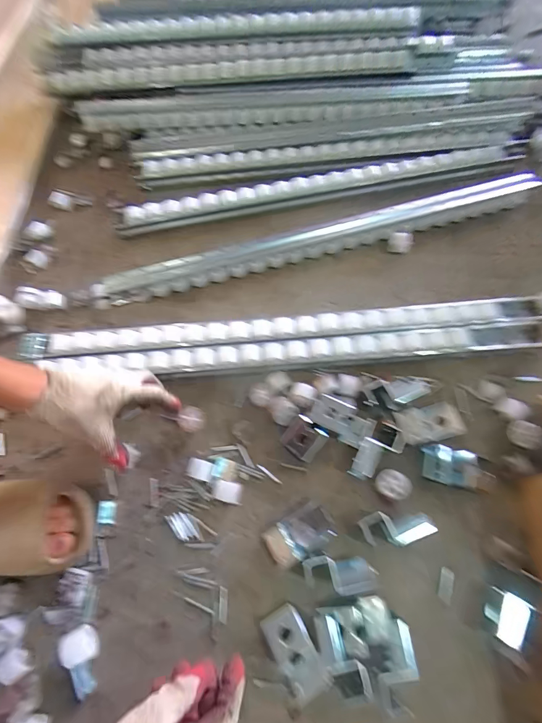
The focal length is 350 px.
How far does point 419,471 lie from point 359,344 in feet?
0.654

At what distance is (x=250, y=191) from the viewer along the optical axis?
675 mm

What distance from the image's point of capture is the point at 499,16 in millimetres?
872

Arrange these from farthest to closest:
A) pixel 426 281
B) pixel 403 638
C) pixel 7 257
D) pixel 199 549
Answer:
pixel 7 257 → pixel 426 281 → pixel 199 549 → pixel 403 638

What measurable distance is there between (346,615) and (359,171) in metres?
0.731

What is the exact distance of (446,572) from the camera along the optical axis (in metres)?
0.438

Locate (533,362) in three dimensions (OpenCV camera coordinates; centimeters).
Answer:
(41.4, 0.1, 55.0)

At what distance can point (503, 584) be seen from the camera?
0.426m

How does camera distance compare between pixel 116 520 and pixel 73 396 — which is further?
pixel 116 520

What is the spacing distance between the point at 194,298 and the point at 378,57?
629 mm

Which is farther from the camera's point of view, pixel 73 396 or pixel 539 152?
pixel 539 152

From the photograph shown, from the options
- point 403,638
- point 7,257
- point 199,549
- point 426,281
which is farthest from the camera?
point 7,257

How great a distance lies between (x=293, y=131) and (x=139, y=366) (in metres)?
0.572

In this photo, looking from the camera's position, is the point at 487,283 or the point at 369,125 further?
the point at 369,125

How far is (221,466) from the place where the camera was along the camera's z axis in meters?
0.506

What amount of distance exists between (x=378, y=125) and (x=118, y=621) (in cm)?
94.6

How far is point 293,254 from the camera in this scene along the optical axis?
63.0 centimetres

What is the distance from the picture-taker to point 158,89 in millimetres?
784

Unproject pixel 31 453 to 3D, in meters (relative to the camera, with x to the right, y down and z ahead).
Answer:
(-0.368, 0.141, 0.535)

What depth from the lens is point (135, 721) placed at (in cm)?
28.6

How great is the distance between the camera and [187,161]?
739 millimetres

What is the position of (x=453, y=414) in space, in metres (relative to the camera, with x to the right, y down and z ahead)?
(0.265, 0.078, 0.506)

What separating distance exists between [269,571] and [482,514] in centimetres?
29.2
